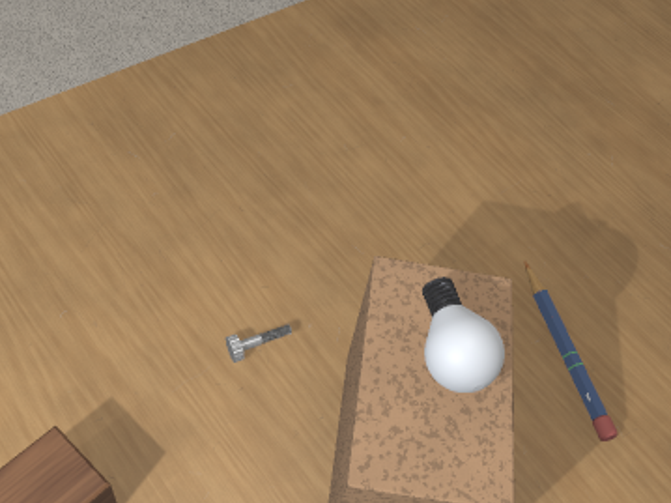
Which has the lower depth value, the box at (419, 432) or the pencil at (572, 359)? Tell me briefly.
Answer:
The nearer one is the box.
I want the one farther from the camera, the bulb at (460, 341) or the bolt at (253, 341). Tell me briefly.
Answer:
The bolt is the farther one.
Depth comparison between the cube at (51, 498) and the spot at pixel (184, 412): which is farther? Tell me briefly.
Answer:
I think the spot at pixel (184, 412).
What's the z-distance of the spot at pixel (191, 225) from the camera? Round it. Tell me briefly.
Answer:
Roughly 48 cm.
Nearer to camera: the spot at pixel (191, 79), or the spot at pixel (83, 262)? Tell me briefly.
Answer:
The nearer one is the spot at pixel (83, 262).
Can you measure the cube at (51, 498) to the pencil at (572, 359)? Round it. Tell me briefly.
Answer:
It comes to 28 cm.
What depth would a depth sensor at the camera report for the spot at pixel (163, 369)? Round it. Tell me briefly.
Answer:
Around 42 cm.
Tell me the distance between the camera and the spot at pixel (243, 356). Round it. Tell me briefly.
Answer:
That's 42 cm.
